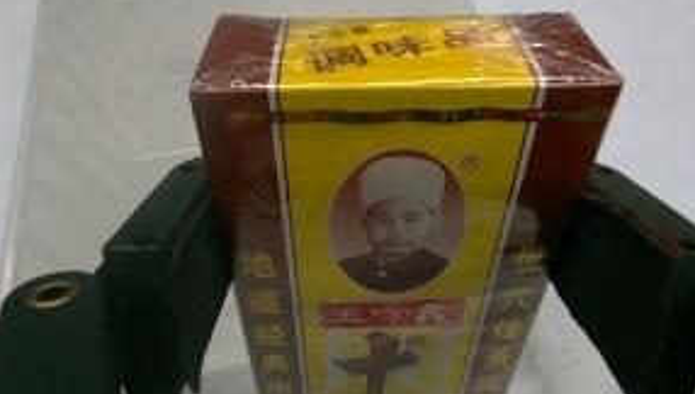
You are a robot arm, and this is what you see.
Pixel 190,1 farther than the small box at 407,234 by?
=> 12.5 cm.
Depth comparison between pixel 78,149 and pixel 433,166: which is farther?
=> Pixel 78,149.
Is pixel 32,1 located more distant from the camera compared to pixel 407,246?
=> Yep.
Taking depth into account, what's the distance between pixel 411,178 and the small box at 407,234?
=> 1.0 cm.
Find the distance between pixel 380,144 and the camera.
=> 7.1 cm.
From the viewpoint of this shot, is pixel 411,178 under 3.8 cm away?
=> Nope.
